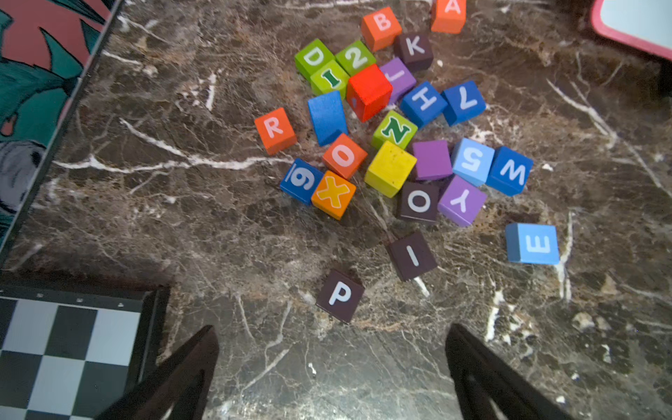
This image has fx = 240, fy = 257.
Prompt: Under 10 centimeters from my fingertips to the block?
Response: No

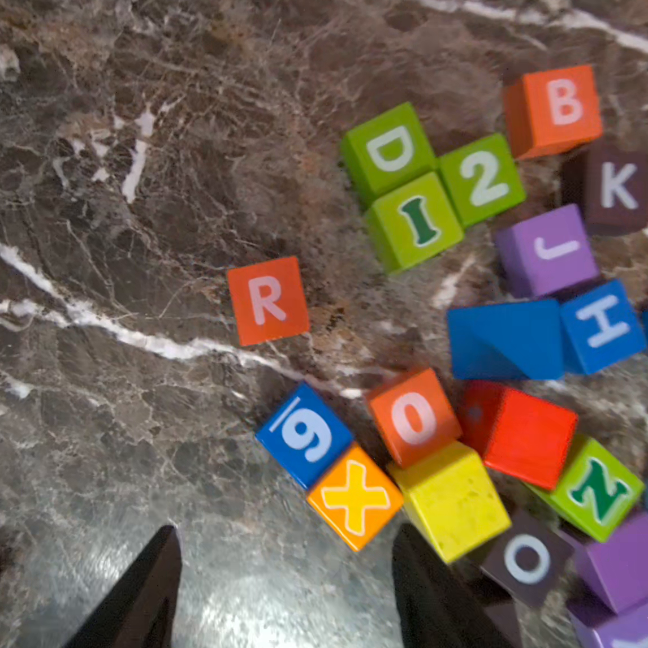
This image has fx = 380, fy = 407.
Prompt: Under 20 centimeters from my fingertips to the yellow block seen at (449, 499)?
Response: Yes

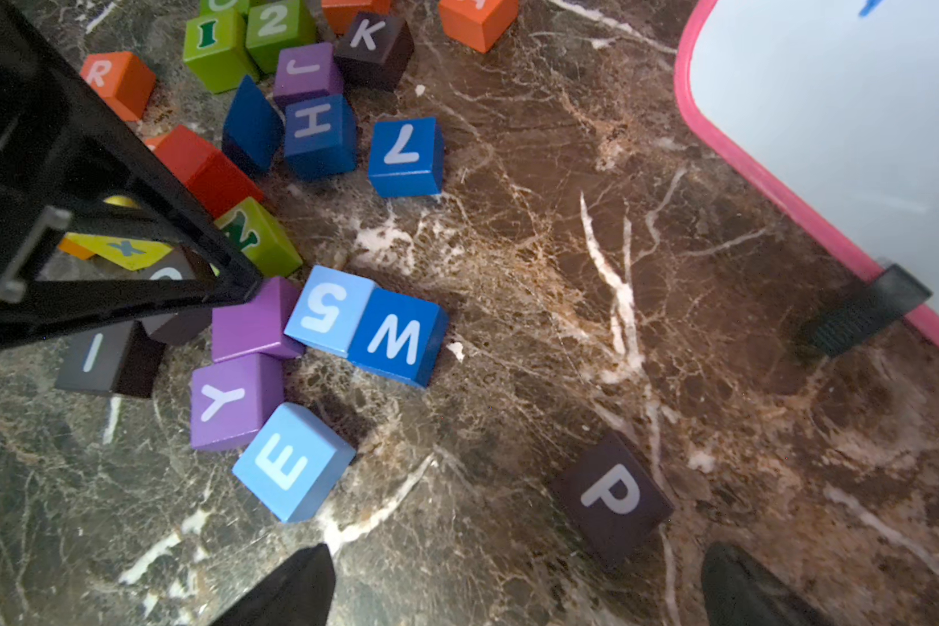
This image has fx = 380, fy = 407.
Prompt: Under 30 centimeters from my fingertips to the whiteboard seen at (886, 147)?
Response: Yes

